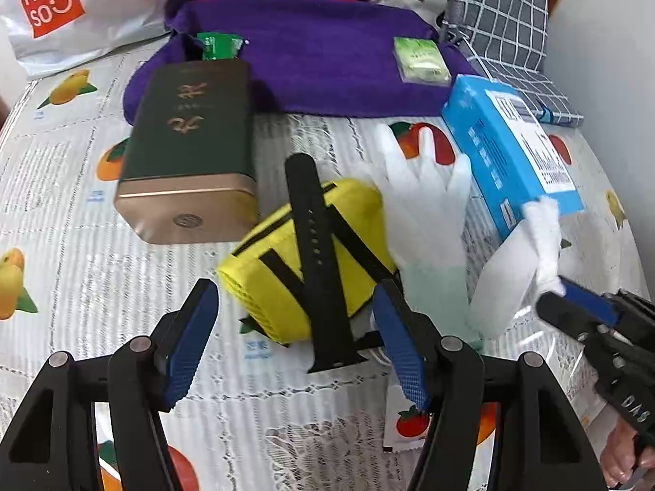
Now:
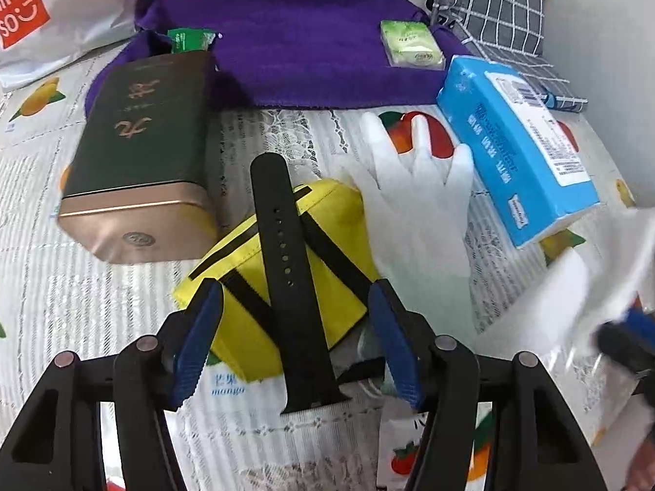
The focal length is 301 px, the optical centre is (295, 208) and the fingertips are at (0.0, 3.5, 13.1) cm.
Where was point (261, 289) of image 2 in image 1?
[294, 265]
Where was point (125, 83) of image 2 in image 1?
[173, 84]
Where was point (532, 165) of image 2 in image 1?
[521, 174]
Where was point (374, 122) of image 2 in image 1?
[387, 133]
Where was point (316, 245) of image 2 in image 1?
[339, 233]
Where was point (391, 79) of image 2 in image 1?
[402, 93]
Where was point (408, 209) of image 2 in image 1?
[415, 209]
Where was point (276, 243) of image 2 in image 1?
[307, 228]
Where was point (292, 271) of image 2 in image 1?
[320, 252]
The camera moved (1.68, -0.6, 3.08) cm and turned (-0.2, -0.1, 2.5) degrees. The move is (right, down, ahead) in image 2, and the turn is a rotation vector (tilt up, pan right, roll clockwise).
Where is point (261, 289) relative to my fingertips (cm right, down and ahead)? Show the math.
In image 1: (294, 265)
Lens distortion: small
Without the rotation = (294, 265) rotated by (0.2, 0.1, -2.5) degrees = (297, 264)
Parallax in x = 297 - 261 = 36 px
Pixels from centre = 297 - 295 = 2 px
Depth = (focal length × move right - pixels from centre × move ahead) / parallax = (301 × 1.68 - 2 × 3.08) / 36 = (505.68 - 6.16) / 36 = 499.52 / 36 = 13.9 cm
Right of the camera ≈ -1.6 cm
Down from the camera ≈ 3.9 cm
From the fingertips = (right, down, depth) - fingertips = (-1.6, 3.9, 13.9) - (0.0, 3.5, 13.1) = (-1.6, 0.4, 0.8) cm
Between the fingers? maybe
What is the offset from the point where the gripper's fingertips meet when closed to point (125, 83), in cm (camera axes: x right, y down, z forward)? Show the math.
In image 1: (173, 84)
Lens distortion: too large to triangulate
Depth ≈ 15.2 cm
Right of the camera ≈ -10.5 cm
Down from the camera ≈ -7.7 cm
From the fingertips = (right, down, depth) - fingertips = (-10.5, -7.7, 15.2) - (0.0, 3.5, 13.1) = (-10.5, -11.2, 2.1) cm
Between the fingers? no
